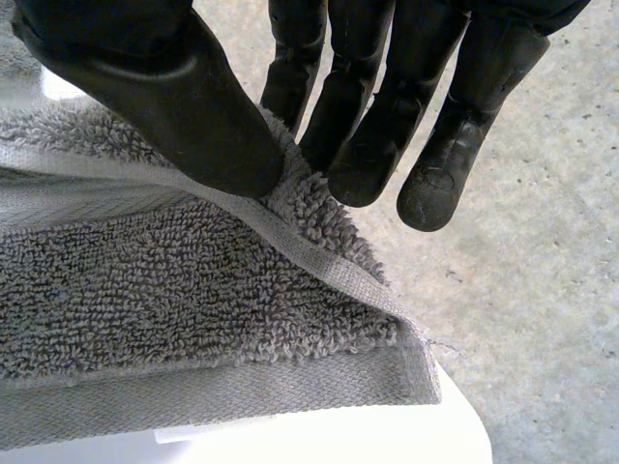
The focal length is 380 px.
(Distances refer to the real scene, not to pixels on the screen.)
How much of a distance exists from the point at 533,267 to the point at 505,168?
0.476 ft

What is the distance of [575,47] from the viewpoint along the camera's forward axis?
0.468 meters

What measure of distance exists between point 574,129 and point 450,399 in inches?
16.01

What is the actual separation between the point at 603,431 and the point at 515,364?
0.139m

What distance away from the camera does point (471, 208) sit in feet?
1.809

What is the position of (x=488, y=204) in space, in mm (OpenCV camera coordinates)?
(261, -35, 542)

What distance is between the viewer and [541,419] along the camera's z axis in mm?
568

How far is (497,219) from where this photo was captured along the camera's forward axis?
1.775 feet

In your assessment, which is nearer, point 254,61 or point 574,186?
point 574,186

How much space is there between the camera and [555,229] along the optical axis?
20.22 inches

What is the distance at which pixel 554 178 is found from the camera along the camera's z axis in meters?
0.503

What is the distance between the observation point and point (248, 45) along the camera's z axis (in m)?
0.643

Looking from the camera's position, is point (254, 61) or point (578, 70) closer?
point (578, 70)

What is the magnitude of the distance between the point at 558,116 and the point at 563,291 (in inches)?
9.34

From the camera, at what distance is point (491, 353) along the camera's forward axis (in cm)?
57.9

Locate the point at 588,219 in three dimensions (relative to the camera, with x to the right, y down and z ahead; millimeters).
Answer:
(371, -12, 496)

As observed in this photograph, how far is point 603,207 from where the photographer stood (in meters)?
0.487

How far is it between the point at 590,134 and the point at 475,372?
376 millimetres

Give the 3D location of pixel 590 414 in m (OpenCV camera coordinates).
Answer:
(0.406, 0.265, 0.540)

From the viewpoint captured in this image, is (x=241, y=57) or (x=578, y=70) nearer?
(x=578, y=70)

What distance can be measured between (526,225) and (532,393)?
0.258 meters
